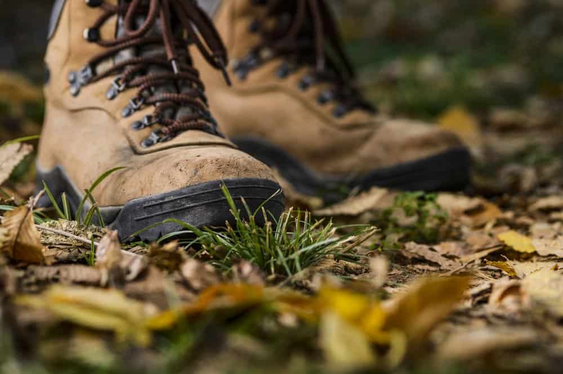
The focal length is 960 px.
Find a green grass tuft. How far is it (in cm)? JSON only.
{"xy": [274, 239], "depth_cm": 82.4}
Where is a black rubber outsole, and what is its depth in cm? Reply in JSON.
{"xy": [174, 206], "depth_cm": 87.5}
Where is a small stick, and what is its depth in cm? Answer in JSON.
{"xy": [68, 235], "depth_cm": 83.1}
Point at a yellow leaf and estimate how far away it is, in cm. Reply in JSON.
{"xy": [95, 310], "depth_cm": 64.0}
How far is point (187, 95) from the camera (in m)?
0.99
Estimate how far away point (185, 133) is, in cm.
96.3
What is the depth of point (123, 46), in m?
1.00
